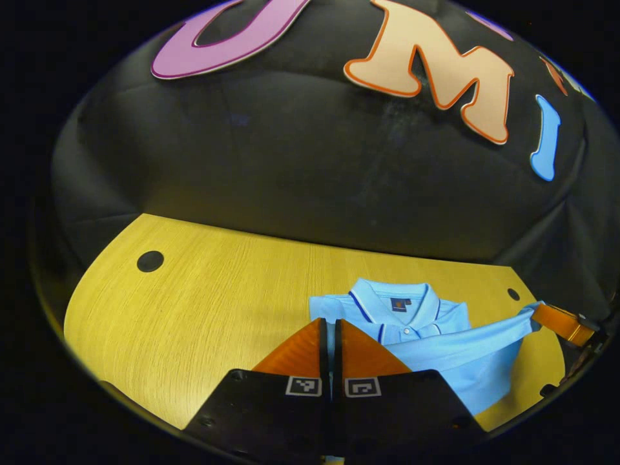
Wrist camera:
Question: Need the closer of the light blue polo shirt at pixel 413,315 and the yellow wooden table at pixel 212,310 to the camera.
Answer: The yellow wooden table.

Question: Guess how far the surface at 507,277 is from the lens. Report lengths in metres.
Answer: That's 0.368 metres.

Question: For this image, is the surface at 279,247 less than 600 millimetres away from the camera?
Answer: Yep.

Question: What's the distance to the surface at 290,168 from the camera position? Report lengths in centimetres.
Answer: Approximately 29.0 centimetres.

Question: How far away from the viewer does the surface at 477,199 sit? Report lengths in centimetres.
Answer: Approximately 29.4 centimetres.

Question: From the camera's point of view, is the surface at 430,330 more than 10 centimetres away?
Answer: Yep.

